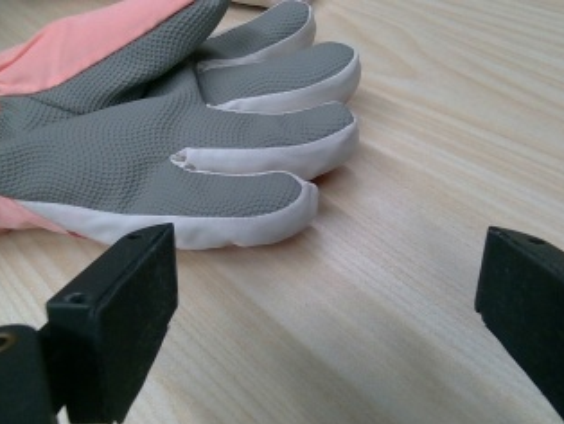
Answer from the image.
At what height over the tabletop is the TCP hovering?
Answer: roughly 33 millimeters
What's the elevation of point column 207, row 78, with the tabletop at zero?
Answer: roughly 27 millimeters
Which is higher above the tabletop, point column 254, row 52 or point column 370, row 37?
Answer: point column 254, row 52
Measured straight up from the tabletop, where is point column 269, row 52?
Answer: roughly 23 millimeters
